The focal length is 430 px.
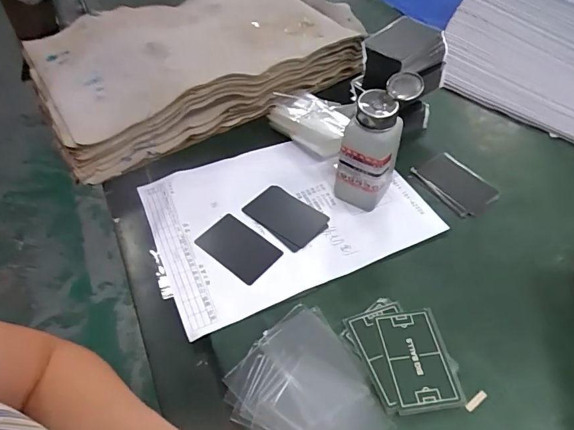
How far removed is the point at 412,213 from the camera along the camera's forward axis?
0.489 metres

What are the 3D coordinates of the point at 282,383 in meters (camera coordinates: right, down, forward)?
(-0.004, 0.144, 0.365)

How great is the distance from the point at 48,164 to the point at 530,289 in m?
1.697

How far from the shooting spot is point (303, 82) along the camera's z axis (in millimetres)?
614

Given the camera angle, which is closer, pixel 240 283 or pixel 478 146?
pixel 240 283

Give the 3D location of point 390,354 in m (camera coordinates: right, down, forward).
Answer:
(0.092, 0.124, 0.379)

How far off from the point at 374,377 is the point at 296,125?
320 mm

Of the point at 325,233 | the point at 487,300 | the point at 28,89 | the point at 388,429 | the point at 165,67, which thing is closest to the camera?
the point at 388,429

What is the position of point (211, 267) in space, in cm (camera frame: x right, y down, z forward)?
(-7.8, 5.5, 44.5)

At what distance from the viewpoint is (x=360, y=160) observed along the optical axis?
1.454ft

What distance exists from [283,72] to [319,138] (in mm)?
115

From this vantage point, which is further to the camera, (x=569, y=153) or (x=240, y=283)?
(x=569, y=153)

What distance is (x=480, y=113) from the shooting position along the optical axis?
58.3 centimetres

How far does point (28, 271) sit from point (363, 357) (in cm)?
130.3

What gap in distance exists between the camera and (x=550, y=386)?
0.366 metres

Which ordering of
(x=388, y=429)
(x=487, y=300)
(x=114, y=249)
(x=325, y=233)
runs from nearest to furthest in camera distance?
1. (x=388, y=429)
2. (x=487, y=300)
3. (x=325, y=233)
4. (x=114, y=249)

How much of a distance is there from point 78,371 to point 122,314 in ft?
3.249

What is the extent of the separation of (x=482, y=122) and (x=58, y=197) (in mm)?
1462

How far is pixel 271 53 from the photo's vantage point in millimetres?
602

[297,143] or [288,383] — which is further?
[297,143]

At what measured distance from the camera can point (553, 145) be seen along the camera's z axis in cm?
57.3

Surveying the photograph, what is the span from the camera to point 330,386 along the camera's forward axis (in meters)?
0.365

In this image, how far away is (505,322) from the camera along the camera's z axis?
1.329 feet
